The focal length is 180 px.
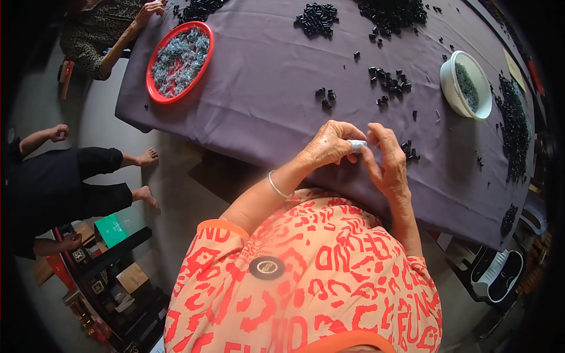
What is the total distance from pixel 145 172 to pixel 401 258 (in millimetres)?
1433

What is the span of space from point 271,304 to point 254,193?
17.6 cm

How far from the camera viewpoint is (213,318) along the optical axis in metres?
0.124

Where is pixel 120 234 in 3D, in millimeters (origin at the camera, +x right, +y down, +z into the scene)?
(-1561, 522, 1203)

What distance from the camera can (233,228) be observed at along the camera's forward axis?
0.848 feet

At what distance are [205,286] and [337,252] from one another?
0.162 meters

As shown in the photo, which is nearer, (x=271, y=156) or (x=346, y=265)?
(x=346, y=265)

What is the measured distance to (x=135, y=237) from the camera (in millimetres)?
1244

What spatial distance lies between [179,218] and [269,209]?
1.138 m

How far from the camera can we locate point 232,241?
9.44 inches

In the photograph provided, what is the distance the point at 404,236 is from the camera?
0.890 feet

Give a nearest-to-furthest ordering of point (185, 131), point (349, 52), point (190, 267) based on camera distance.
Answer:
point (190, 267) → point (349, 52) → point (185, 131)

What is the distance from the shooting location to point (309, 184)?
0.363 m

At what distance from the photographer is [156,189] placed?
3.513 feet

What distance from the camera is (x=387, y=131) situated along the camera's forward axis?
242 mm

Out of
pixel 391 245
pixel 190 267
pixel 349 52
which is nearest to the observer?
pixel 190 267

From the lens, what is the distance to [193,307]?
13.0 centimetres

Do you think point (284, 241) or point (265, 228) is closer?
point (284, 241)

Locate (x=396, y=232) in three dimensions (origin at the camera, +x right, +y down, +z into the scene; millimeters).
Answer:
(228, 99, 289)

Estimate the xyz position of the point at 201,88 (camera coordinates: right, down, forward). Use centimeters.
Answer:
(-18.7, -22.1, 36.1)

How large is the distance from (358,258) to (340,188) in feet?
0.572

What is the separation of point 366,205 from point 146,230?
1603 mm

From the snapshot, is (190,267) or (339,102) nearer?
(190,267)
